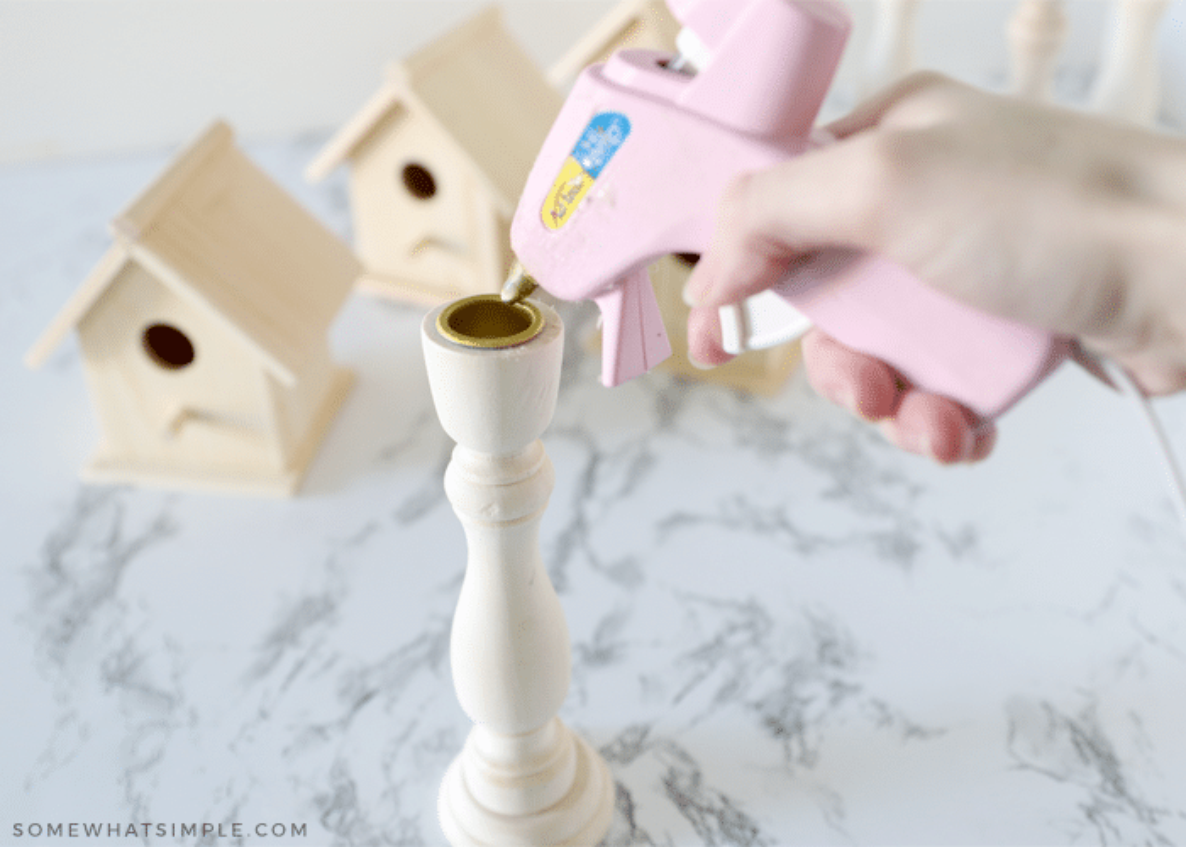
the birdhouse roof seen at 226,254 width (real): 3.3 in
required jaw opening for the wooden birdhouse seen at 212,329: 3.7 in
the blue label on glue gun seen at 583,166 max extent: 1.2 in
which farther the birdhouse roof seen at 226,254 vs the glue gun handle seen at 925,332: the birdhouse roof
